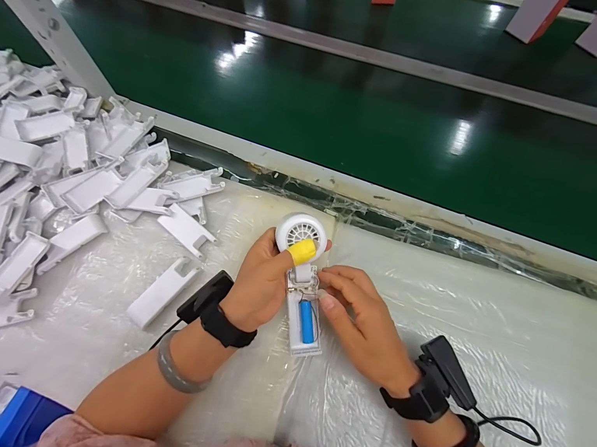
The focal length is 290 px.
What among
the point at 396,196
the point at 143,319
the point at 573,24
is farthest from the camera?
the point at 573,24

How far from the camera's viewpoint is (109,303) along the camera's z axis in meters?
0.394

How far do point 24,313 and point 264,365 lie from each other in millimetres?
321

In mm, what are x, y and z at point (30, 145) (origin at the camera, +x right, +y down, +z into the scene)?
(-447, -130, 481)

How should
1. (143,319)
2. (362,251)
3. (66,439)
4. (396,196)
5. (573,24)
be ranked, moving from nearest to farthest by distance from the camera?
(66,439) → (143,319) → (362,251) → (396,196) → (573,24)

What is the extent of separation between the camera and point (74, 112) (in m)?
0.497

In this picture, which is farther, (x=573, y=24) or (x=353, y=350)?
(x=573, y=24)

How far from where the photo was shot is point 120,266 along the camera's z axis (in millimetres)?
421

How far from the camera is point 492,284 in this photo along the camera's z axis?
0.406 meters

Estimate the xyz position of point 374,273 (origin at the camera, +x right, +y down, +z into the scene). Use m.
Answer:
(0.111, 0.072, 0.420)

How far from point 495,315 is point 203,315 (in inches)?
14.97

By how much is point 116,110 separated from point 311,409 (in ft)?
1.895

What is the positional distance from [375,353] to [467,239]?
0.838ft

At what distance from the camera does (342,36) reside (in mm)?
909

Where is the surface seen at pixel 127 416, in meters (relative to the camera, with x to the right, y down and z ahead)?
(-0.170, 0.193, 0.287)

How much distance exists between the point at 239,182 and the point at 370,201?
22.0 cm

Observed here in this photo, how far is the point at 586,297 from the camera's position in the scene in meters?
0.391

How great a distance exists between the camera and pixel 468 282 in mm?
410

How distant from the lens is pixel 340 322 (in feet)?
1.024

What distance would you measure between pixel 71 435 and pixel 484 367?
45.6cm

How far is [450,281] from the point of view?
1.352 ft

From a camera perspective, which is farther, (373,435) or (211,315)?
(373,435)

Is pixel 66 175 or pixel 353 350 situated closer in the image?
pixel 353 350
